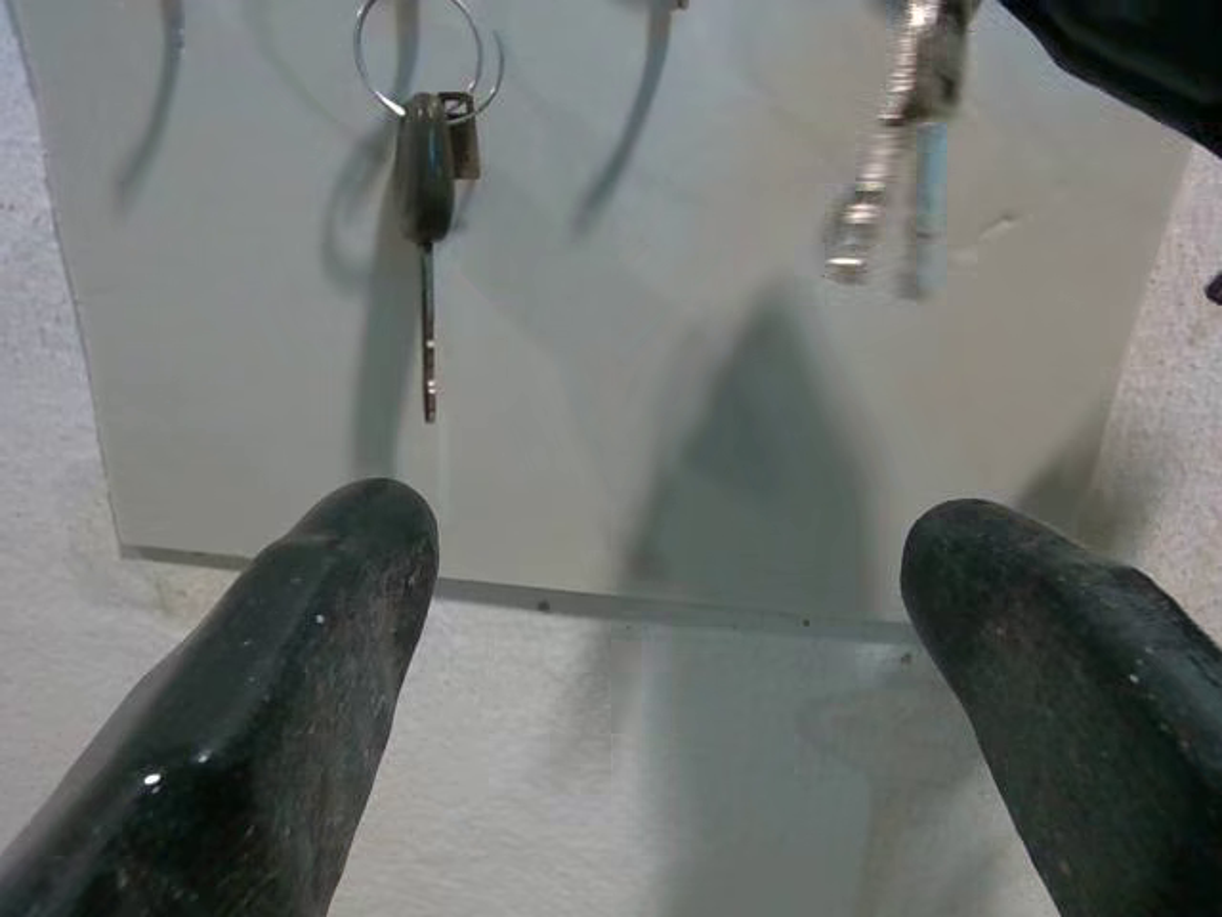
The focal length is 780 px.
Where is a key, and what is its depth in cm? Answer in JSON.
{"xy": [422, 151], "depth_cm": 18.2}
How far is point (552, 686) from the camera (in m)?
0.257
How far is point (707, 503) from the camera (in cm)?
22.5
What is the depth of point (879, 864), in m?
0.274
